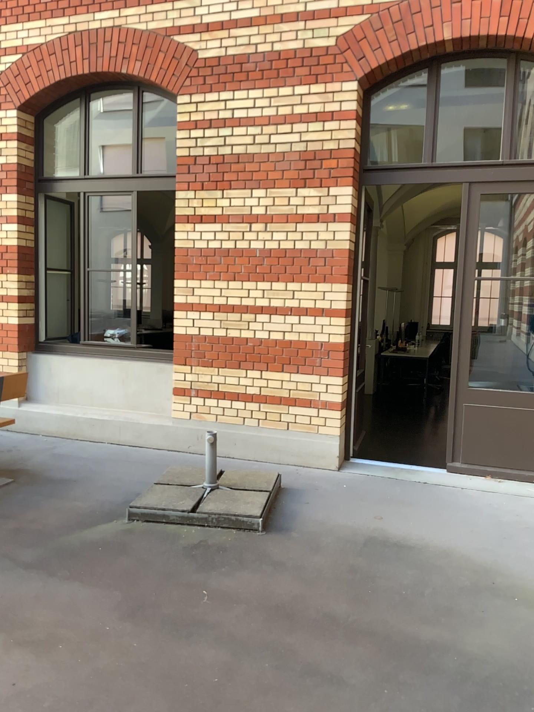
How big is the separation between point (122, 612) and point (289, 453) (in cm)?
245

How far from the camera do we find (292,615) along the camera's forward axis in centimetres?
267

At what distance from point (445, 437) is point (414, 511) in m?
1.14

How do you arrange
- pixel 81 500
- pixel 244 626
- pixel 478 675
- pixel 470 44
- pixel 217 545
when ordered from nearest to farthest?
1. pixel 478 675
2. pixel 244 626
3. pixel 217 545
4. pixel 81 500
5. pixel 470 44

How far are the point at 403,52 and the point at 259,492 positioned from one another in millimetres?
3474

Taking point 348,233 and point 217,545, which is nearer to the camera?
point 217,545

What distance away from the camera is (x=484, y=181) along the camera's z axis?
465cm

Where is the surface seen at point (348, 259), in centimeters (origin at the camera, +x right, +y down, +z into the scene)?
(64, -77, 478)

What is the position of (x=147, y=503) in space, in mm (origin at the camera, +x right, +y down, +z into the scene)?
(-781, 967, 3822)

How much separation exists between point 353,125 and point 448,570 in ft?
10.9

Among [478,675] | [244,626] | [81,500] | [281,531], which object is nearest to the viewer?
[478,675]

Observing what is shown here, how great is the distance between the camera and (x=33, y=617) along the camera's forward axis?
101 inches

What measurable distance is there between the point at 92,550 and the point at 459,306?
131 inches

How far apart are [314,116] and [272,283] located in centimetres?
137

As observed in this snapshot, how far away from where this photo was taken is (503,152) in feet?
14.9

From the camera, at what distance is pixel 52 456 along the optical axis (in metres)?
4.84

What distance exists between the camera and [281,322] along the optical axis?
497cm

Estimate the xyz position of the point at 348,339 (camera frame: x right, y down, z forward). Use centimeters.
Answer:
(65, -12, 485)

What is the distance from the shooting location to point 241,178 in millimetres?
4992

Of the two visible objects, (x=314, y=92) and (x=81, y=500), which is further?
(x=314, y=92)

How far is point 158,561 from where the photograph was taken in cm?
314

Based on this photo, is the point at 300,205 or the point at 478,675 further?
the point at 300,205

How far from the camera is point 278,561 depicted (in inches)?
126
